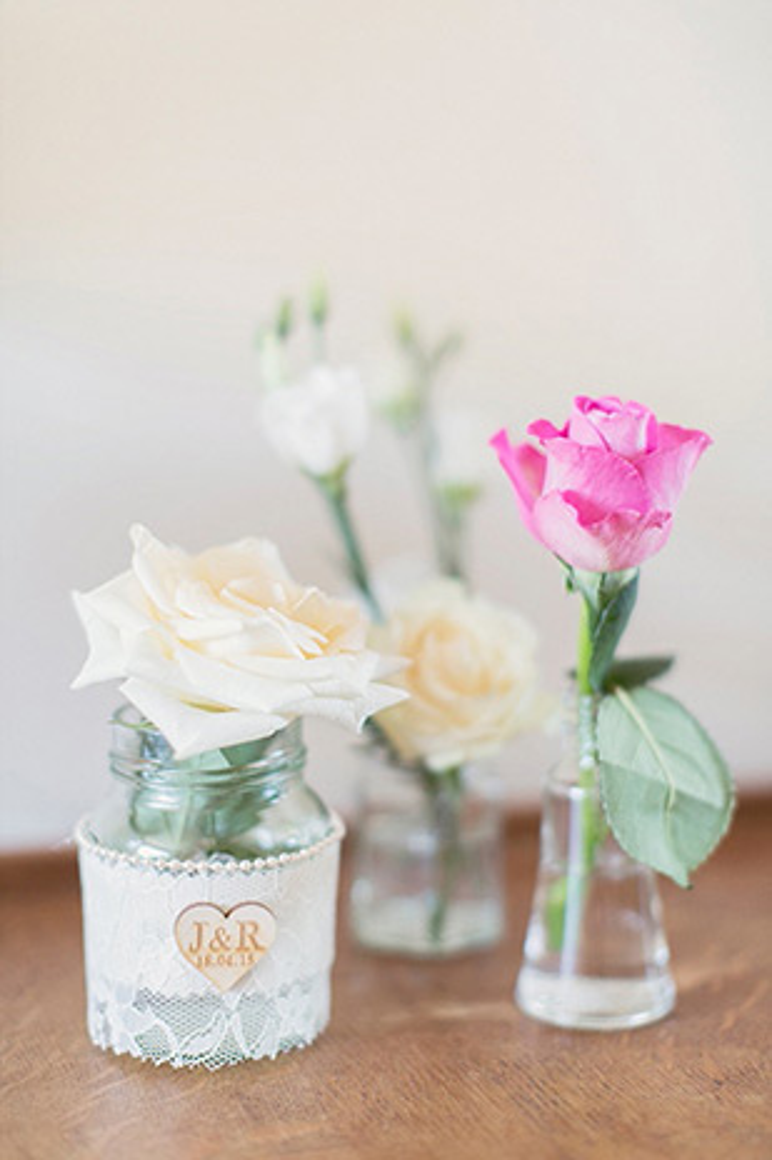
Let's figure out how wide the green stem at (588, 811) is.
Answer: 0.6 centimeters
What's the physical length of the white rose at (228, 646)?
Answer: 9.0 centimeters
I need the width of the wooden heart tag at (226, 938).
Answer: 2.7 centimeters
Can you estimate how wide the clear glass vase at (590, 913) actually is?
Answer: 3.9 centimeters
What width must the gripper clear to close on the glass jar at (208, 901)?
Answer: 7.0 centimeters
